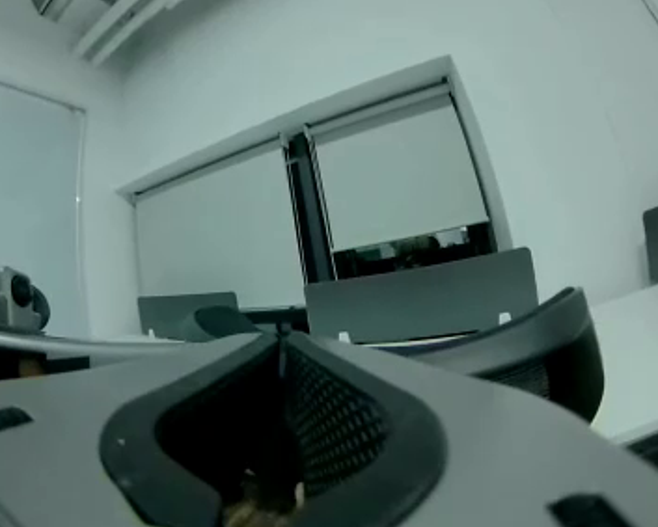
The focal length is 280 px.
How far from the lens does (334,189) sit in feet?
4.186

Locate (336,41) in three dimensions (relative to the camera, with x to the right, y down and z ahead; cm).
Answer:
(6.1, -97.0, 101.0)

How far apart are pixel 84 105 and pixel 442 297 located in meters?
2.390

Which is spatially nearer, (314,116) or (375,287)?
(375,287)

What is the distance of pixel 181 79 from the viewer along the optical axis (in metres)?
1.323

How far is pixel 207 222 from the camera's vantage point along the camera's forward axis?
148.5 centimetres

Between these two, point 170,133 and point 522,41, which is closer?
point 522,41

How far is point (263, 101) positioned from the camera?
115.2 cm

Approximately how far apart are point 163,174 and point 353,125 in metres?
1.182

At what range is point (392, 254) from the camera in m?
1.229

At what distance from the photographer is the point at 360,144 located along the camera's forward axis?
1214mm

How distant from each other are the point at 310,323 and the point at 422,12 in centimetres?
135.8

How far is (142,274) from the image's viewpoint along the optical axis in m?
1.709

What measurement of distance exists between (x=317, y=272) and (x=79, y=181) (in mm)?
1623

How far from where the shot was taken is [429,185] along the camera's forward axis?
1.144 metres

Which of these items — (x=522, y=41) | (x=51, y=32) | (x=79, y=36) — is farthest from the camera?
(x=79, y=36)

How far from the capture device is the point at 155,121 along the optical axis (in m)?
1.416

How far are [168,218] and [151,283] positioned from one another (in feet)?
1.525

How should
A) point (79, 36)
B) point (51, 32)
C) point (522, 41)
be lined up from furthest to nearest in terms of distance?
point (79, 36) → point (51, 32) → point (522, 41)

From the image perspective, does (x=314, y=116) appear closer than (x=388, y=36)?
No

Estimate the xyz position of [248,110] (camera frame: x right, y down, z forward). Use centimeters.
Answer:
(-37.9, -72.9, 118.3)

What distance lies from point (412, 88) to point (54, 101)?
2.184m

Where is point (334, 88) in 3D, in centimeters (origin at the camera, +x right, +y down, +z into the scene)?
(4.0, -72.8, 103.8)
